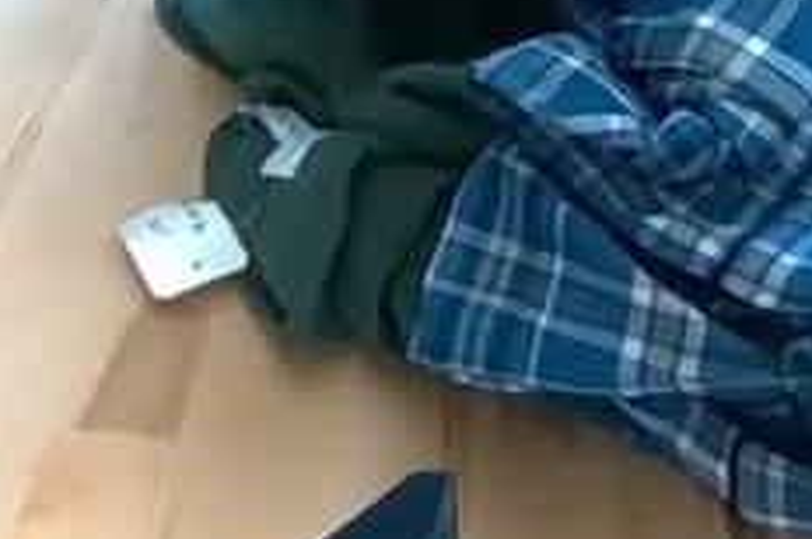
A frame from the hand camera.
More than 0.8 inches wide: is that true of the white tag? Yes.
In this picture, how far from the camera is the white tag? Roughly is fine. Roughly 17 inches.
